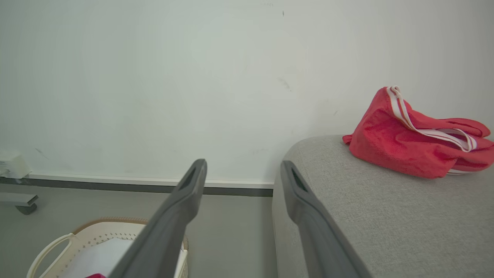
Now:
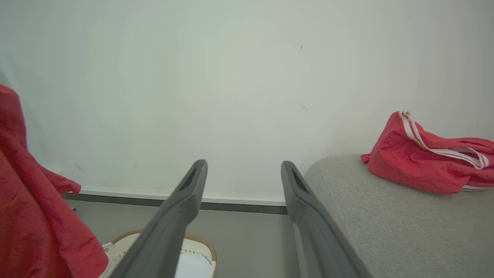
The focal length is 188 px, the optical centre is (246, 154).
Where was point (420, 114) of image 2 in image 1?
[405, 93]
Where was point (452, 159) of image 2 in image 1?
[439, 141]
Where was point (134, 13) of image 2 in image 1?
out of view
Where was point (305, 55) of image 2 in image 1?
[287, 22]
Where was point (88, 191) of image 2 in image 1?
[53, 177]
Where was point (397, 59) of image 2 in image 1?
[385, 31]
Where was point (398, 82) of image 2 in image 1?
[385, 58]
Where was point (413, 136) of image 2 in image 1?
[400, 115]
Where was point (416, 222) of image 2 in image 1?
[398, 210]
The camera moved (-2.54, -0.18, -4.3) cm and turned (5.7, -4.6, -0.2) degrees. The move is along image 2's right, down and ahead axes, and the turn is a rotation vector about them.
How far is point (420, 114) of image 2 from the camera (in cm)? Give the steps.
Match in image 1: (405, 93)
Lens distortion: too large to triangulate
Depth by eye ≈ 53.8 cm
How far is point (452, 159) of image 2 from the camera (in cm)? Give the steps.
Match in image 1: (439, 141)
Lens distortion: too large to triangulate
Depth by eye ≈ 27.8 cm
